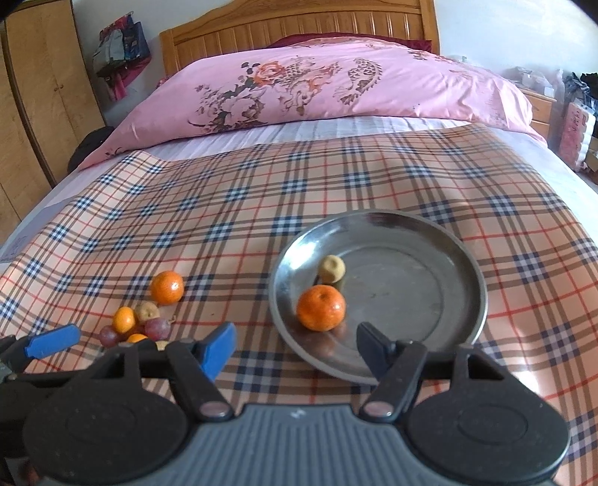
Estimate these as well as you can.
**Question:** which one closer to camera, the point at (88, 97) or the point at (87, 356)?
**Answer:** point at (87, 356)

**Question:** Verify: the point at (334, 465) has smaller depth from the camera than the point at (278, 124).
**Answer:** yes

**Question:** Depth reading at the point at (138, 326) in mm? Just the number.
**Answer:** 273

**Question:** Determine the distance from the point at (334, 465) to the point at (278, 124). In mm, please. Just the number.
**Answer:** 831

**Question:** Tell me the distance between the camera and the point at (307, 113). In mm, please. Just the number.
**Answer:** 707

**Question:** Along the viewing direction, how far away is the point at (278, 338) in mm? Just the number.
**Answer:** 253

